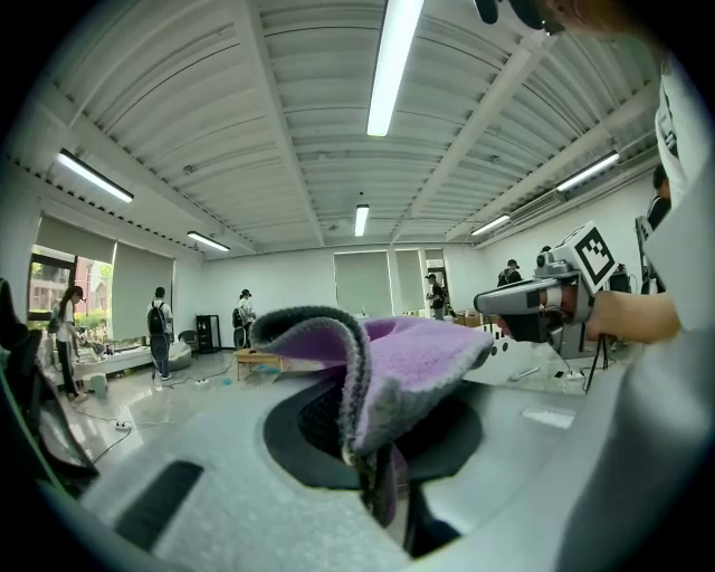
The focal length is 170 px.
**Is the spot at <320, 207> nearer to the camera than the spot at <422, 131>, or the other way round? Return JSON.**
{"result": "spot at <422, 131>"}

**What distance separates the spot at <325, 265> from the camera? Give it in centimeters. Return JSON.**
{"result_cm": 443}

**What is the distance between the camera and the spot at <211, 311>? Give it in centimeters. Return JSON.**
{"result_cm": 385}

